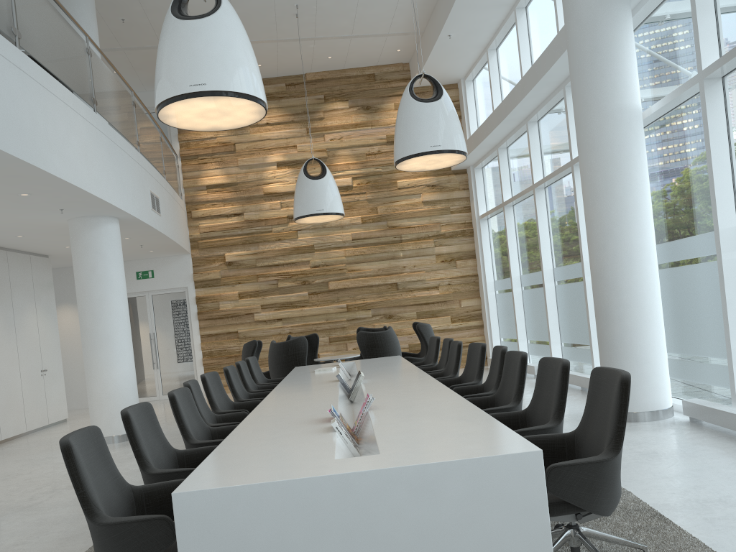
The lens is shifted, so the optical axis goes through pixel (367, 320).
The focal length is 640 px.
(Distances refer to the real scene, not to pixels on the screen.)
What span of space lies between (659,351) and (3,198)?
23.8ft

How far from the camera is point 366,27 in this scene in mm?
11894

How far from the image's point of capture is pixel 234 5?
10.6 meters

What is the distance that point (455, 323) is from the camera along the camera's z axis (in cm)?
1383

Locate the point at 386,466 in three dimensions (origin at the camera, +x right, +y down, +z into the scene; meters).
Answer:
(0.07, 0.59, 2.60)

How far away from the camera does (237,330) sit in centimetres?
1382

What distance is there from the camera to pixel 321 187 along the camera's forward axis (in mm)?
10583

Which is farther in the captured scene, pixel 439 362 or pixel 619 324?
pixel 439 362

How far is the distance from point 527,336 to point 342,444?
915cm

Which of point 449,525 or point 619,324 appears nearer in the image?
point 449,525

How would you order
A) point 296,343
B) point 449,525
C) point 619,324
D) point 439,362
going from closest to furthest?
point 449,525 < point 619,324 < point 439,362 < point 296,343

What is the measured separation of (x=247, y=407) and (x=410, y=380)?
176 cm

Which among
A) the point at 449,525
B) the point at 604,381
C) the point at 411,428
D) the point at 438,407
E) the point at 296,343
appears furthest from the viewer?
the point at 296,343

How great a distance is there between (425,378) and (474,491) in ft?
10.4

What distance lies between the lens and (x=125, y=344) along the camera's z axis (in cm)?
882

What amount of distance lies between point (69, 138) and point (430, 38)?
292 inches

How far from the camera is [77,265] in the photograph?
8.67 meters

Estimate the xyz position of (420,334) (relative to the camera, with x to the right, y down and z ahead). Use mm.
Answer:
(885, 242, 10680)

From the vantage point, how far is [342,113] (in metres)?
13.8

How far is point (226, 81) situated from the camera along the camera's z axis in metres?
4.72

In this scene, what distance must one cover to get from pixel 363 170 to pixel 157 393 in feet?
21.7

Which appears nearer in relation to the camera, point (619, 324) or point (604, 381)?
point (604, 381)

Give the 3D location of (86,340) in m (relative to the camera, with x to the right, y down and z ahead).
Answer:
(-3.83, 0.27, 8.67)
